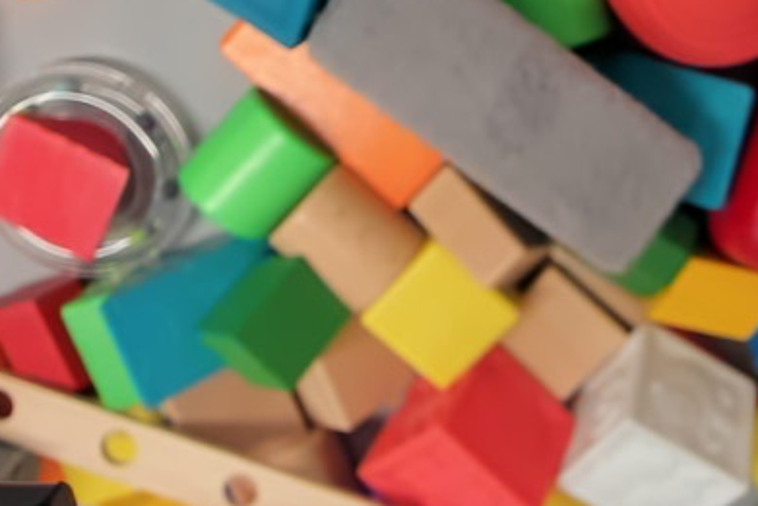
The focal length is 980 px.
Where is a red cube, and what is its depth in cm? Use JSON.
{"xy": [468, 446], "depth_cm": 36.2}
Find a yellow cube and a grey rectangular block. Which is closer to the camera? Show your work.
Yellow cube: at (439, 313), depth: about 37.2 cm
Grey rectangular block: at (499, 92), depth: about 31.2 cm
Comparison: 31.2 < 37.2
Answer: grey rectangular block
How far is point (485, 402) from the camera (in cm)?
37.8
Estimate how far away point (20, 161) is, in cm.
35.8
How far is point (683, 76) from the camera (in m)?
0.347
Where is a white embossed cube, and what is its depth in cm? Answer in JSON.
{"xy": [662, 435], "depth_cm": 35.9}
